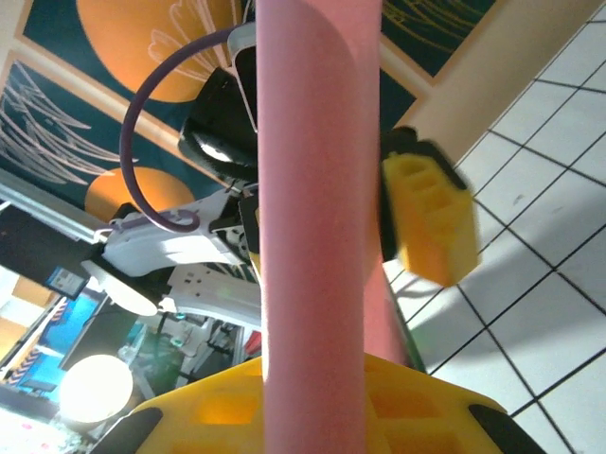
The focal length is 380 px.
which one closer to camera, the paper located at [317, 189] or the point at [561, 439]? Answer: paper located at [317, 189]
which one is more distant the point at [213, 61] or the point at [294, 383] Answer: point at [213, 61]
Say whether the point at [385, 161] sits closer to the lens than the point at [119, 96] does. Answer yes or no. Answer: yes
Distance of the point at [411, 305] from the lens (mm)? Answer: 582
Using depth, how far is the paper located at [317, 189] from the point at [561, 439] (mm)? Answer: 400
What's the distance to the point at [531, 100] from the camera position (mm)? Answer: 583
